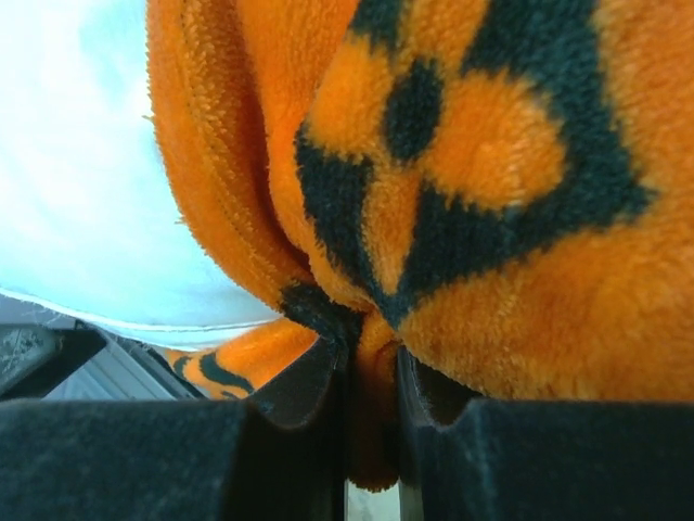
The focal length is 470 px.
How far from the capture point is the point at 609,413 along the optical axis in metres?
0.033

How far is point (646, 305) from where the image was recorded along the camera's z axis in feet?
0.220

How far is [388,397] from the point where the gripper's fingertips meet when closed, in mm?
43

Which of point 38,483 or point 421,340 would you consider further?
point 421,340

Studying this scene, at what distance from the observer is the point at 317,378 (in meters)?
0.089

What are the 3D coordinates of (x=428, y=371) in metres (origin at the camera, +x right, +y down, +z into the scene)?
(0.016, 0.021, 0.090)

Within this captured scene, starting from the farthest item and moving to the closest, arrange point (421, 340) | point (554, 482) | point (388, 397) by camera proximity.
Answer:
point (388, 397)
point (421, 340)
point (554, 482)

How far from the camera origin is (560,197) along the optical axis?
72mm

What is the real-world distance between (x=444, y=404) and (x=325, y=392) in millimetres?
21

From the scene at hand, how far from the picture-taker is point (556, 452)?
0.031 m

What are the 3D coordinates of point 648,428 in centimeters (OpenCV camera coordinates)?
(2.2, 1.2, 3.2)

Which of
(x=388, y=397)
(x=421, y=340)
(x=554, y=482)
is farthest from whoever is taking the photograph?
(x=388, y=397)

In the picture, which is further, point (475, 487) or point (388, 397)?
point (388, 397)

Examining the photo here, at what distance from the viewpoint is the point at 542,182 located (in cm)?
7.2

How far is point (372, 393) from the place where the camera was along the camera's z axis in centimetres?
10.8

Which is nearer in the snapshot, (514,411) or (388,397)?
(514,411)

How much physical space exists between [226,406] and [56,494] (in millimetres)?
12

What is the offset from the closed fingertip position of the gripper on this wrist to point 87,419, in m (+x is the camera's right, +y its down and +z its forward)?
(-0.028, -0.006, -0.114)

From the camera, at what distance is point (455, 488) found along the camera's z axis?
38 mm

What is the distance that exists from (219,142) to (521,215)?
0.069 m

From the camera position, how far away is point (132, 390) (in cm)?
53.6

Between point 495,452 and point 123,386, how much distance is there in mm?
590

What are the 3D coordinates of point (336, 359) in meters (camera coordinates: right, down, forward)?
(-0.002, 0.021, 0.100)

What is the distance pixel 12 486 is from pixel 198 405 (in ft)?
0.042
